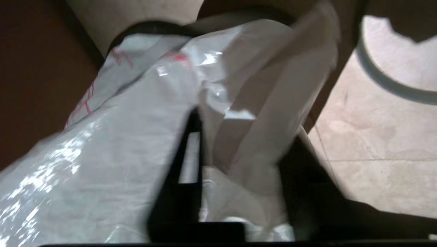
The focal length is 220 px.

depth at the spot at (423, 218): 44.7 cm
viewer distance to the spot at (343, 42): 34.2 cm
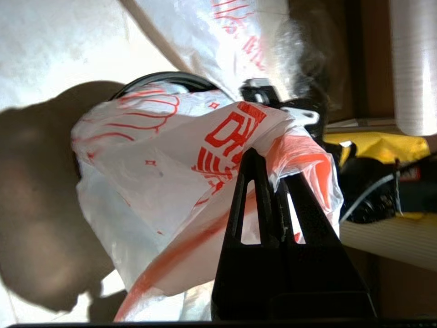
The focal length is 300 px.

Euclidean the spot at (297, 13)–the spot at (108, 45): 59.3 cm
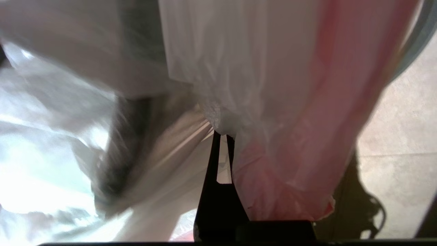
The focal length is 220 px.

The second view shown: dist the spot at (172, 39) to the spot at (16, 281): 53.4 cm
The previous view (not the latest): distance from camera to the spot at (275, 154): 13.1 cm
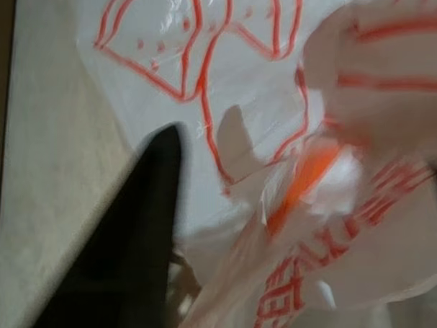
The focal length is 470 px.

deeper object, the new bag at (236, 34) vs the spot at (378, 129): the new bag at (236, 34)
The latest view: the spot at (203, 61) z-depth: 27.3 cm
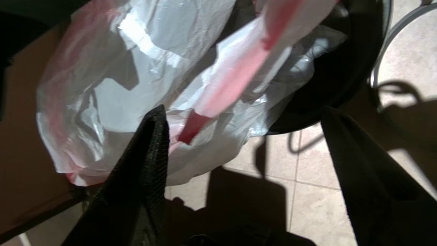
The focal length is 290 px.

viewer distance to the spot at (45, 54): 67.3 cm
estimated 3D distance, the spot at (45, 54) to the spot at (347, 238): 77.0 cm
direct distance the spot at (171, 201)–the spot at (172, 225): 6.5 cm
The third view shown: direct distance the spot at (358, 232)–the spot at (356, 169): 16.8 cm
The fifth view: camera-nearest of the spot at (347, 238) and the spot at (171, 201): the spot at (347, 238)
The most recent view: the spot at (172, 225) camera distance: 73.4 cm
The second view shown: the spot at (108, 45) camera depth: 60.7 cm
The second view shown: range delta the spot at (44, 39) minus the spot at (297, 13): -35.1 cm
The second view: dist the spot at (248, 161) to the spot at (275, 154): 1.3 cm
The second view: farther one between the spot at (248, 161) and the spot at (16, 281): the spot at (16, 281)
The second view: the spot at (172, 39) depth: 61.3 cm
